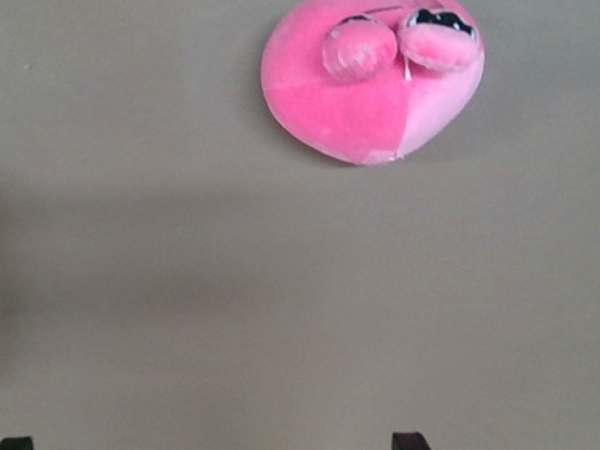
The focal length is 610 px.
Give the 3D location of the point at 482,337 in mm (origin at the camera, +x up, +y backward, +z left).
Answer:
(-119, -654, -192)

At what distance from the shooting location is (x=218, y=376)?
660 mm

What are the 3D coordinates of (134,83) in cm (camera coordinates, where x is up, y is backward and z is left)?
(14.2, -59.3, 16.6)

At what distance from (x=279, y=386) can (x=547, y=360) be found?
0.288 m

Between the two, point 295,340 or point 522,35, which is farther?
point 295,340

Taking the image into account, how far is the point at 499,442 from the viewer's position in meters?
0.681

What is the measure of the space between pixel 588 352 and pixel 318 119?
402 millimetres

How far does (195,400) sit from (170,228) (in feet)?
0.653

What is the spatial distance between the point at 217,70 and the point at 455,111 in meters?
0.233

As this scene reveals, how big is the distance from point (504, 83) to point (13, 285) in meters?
0.550

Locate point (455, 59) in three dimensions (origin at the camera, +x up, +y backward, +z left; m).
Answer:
(0.111, -0.415, -0.104)

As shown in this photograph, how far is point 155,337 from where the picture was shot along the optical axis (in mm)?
650

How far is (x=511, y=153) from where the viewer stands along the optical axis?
61.4 cm

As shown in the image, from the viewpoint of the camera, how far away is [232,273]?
636 mm

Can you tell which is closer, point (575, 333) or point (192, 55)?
point (192, 55)

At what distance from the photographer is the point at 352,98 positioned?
461 mm

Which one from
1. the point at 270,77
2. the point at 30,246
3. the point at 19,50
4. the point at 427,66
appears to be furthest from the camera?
the point at 30,246

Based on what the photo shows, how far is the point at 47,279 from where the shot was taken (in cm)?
63.4

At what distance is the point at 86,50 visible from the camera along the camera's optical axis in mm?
586

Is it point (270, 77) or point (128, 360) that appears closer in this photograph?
point (270, 77)

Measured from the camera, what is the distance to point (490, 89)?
1.969ft

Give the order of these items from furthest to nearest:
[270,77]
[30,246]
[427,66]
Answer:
[30,246] > [270,77] > [427,66]

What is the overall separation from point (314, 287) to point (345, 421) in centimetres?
16.0
